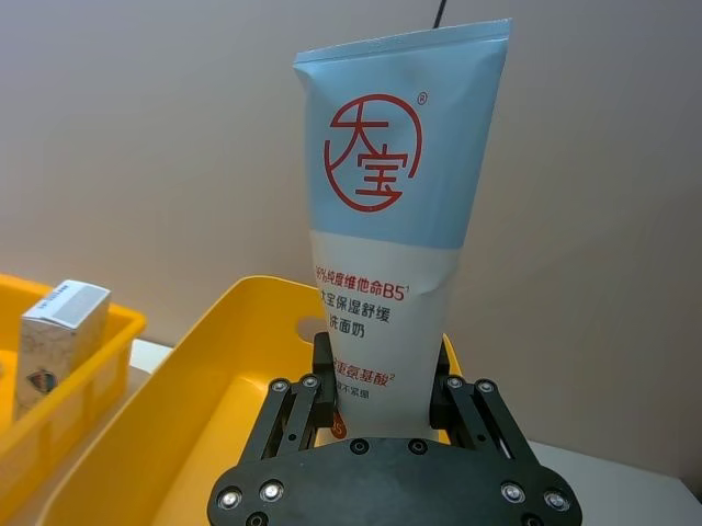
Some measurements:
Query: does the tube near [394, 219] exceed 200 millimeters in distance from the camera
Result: No.
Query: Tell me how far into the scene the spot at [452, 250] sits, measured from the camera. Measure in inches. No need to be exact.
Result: 5
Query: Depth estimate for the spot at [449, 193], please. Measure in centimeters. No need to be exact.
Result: 13
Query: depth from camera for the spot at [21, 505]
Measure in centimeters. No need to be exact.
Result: 27
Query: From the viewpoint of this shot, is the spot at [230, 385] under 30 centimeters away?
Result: No.
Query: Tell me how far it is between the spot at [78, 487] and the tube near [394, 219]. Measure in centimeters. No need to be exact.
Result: 18
